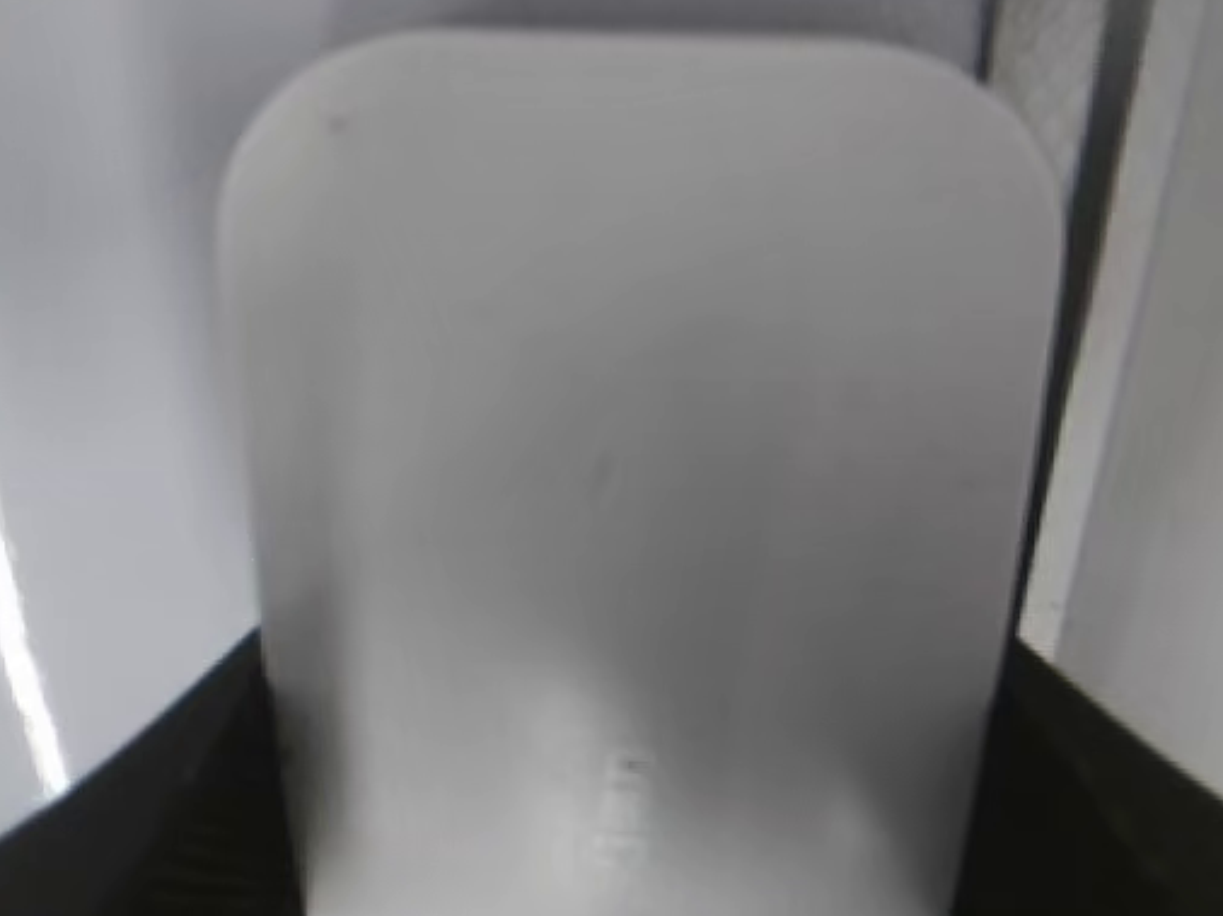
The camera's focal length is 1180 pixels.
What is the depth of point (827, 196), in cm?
8.5
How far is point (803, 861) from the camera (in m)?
0.104
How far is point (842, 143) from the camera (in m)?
0.084
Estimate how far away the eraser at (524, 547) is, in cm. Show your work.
Physical span ≈ 6.1 cm
Endpoints: (257, 547), (1016, 547)
Span in the image = 1016 - 257 = 759 px
Depth = focal length · physical span / span in the image = 1180 · 6.1 / 759 = 9.5 cm
